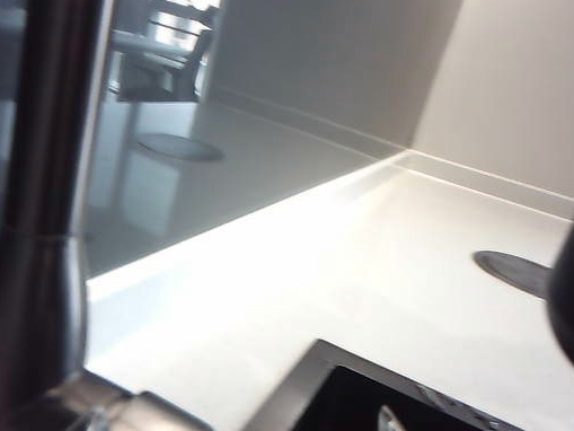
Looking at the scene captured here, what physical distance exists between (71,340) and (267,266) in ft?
1.233

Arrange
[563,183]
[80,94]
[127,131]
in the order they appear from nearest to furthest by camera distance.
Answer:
[80,94]
[127,131]
[563,183]

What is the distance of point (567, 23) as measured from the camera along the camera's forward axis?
1.070 metres

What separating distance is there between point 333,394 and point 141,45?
0.902ft

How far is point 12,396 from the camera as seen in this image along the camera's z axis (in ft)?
0.553

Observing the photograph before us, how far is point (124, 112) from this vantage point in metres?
0.312

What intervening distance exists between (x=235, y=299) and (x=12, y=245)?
30.7 cm

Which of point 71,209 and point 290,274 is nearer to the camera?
point 71,209

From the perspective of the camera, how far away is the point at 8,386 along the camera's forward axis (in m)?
0.168

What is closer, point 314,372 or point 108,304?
point 108,304

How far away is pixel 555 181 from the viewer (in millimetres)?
1140

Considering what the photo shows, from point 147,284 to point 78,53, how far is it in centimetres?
23.9

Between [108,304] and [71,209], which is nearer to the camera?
[71,209]

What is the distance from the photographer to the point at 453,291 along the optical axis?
0.609 m

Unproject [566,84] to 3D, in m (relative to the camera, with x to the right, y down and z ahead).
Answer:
(0.594, -0.279, 1.094)

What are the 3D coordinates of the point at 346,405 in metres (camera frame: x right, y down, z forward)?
(0.045, 0.144, 0.385)

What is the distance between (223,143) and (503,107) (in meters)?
0.912

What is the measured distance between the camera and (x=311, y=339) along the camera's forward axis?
42.7 cm

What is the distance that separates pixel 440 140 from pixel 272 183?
77.2 cm

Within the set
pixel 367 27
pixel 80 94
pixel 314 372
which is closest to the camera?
pixel 80 94

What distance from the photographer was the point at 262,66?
1.474 ft

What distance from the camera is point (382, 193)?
1013mm

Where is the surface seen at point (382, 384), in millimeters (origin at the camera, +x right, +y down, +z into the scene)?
(71, 125, 376)
